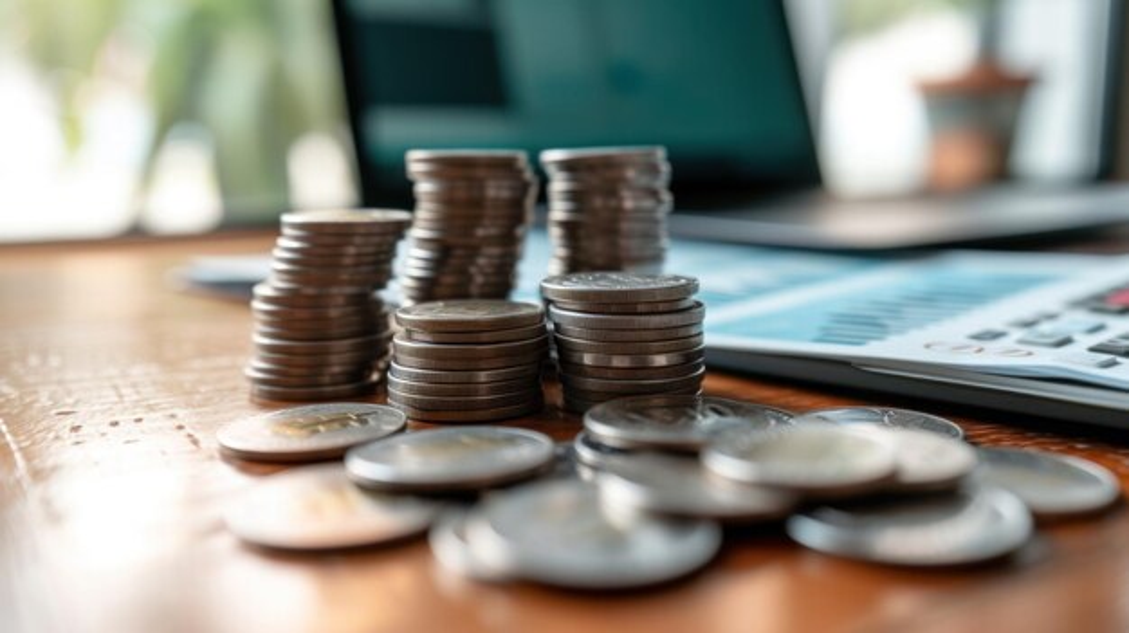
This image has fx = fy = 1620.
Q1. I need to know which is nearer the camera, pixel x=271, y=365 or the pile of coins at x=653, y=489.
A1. The pile of coins at x=653, y=489

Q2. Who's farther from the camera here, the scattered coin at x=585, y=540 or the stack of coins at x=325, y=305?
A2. The stack of coins

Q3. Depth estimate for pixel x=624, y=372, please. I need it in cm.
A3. 22.0cm

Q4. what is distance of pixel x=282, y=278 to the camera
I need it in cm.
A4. 24.3cm

